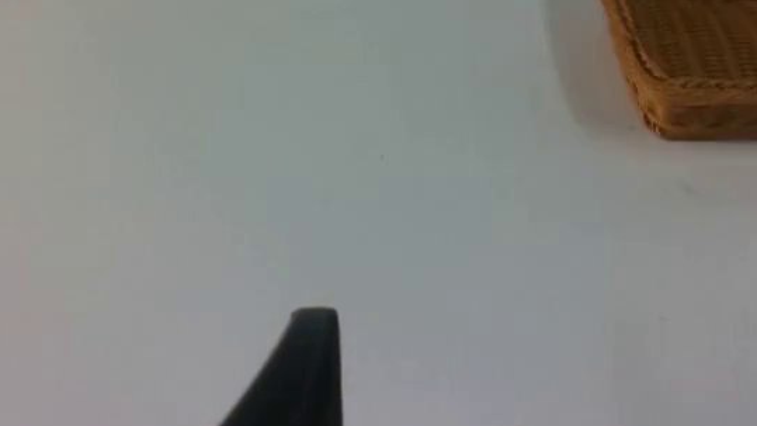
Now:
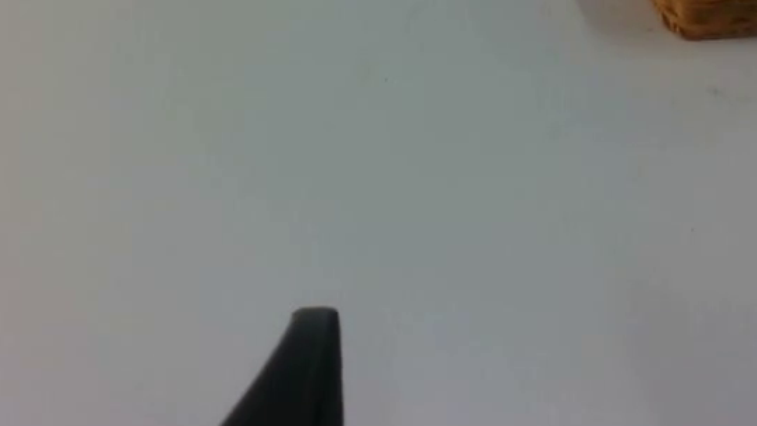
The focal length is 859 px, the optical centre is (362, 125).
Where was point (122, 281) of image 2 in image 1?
[118, 332]
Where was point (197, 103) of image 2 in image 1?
[202, 165]
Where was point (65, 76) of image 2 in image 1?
[78, 131]
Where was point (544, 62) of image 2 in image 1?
[531, 151]
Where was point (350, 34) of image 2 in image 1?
[351, 110]
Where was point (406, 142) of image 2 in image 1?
[397, 217]
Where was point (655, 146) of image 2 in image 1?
[631, 238]
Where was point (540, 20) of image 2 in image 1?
[530, 111]
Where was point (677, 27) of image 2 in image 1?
[657, 127]
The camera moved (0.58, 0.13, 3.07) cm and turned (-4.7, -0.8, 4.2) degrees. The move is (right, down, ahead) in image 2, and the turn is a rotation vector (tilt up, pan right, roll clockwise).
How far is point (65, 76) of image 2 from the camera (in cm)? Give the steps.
In image 1: (78, 131)
Lens distortion: small
Without the rotation = (78, 131) rotated by (4.7, 0.8, -4.2) degrees = (89, 81)
Disparity in x = 89 - 65 = 24 px
Pixels from centre = 89 - 362 = -273 px
Depth = (focal length · move right - pixels from centre · move ahead) / disparity = (859 · 0.58 - (-273) · 3.07) / 24 = (498.22 - (-838.11)) / 24 = 1336.33 / 24 = 55.7 cm
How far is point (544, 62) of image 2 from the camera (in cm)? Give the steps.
In image 1: (531, 151)
Lens distortion: small
Without the rotation = (531, 151) rotated by (4.7, 0.8, -4.2) degrees = (543, 68)
Disparity in y = 68 - 62 = 6 px, too small to triangulate
Depth ≈ 54.5 cm
